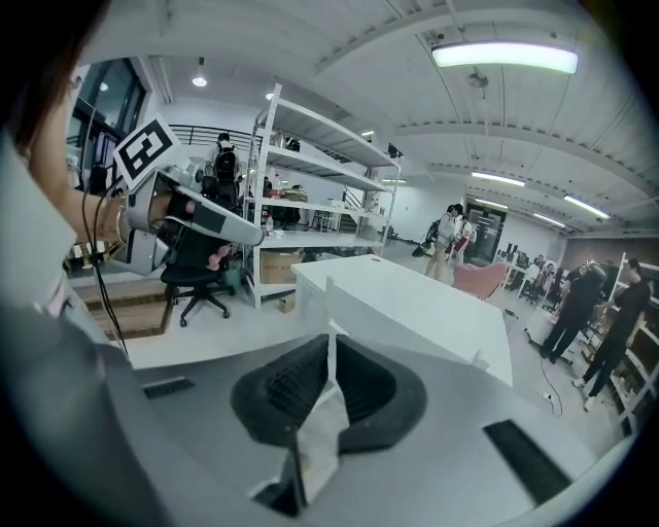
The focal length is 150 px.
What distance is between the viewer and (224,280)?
59.39 inches

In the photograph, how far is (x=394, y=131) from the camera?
245.6 cm

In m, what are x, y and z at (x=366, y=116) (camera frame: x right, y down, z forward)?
(0.581, -2.398, 2.043)

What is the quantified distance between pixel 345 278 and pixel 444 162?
4929 mm

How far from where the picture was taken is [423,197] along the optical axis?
5.112m

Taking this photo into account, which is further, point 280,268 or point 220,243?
point 280,268

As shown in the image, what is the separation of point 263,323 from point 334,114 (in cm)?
696.7

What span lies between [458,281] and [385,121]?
10.106 feet

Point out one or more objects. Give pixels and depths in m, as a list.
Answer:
- table (432, 292): 0.618 m

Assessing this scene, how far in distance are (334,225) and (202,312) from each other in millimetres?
4152

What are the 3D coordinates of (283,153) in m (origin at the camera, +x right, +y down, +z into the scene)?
(-0.395, -0.861, 1.103)

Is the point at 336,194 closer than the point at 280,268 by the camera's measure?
No

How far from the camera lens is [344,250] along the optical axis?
270.4cm

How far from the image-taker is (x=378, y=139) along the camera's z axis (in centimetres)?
235.9

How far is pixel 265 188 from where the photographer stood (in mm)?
1427

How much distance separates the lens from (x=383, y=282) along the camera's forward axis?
652 millimetres

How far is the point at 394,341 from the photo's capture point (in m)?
0.279

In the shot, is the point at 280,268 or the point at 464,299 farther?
the point at 280,268
